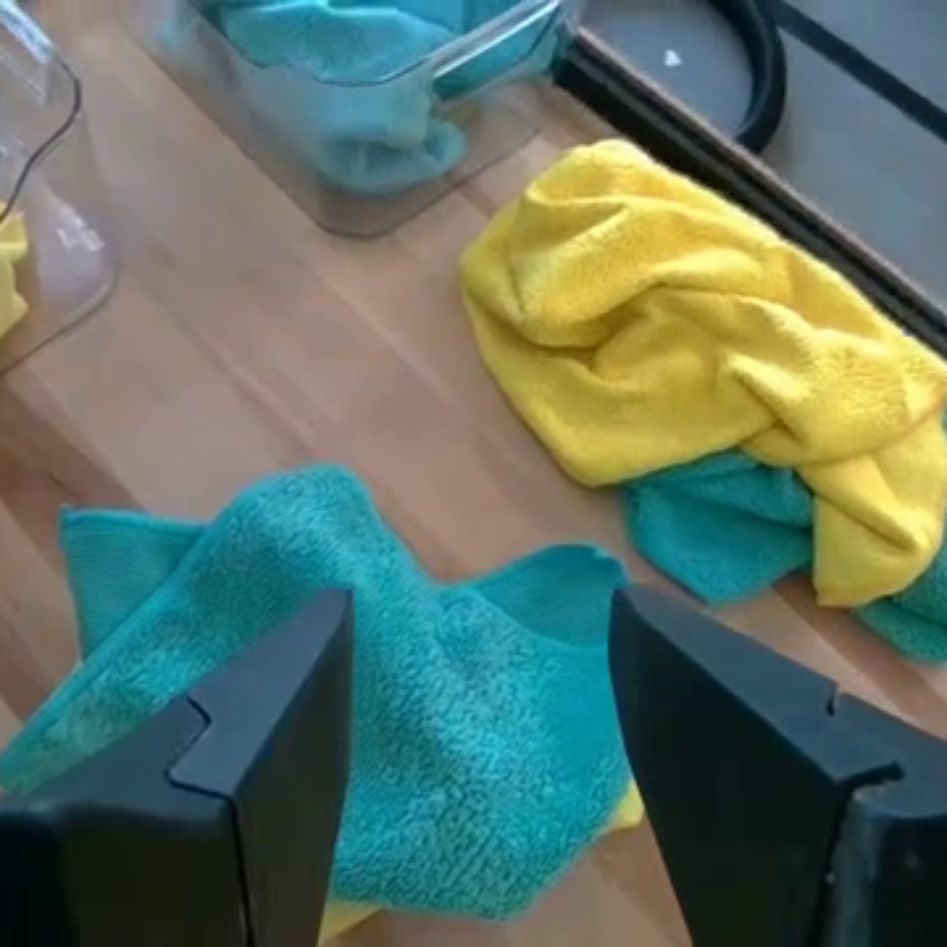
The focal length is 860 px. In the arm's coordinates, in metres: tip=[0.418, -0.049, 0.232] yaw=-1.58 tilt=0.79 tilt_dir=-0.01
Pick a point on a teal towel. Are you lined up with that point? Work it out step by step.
Teal towel: pixel (437, 706)
Going straight down, the gripper lands at: (443, 772)
Gap right in the image ≈ -0.001 m
Gap up in the image ≈ 0.021 m
Image right, in the arm's axes = (cos(yaw), sin(yaw)) = (cos(-1.58), sin(-1.58)) = (-0.009, -1.000)
Image up, in the arm's axes = (-sin(yaw), cos(yaw)) = (1.000, -0.009)
Move = gap right × image right + gap up × image up = -0.001 × (-0.009, -1.000) + 0.021 × (1.000, -0.009) = (0.021, 0.001) m
Target = tip + move = (0.418, -0.049) + (0.021, 0.001) = (0.439, -0.048) m
Length of the move = √(0.021² + 0.001²) = 0.021 m
Lined up (within 0.02 m)? 0.021 ≥ 0.02, so no
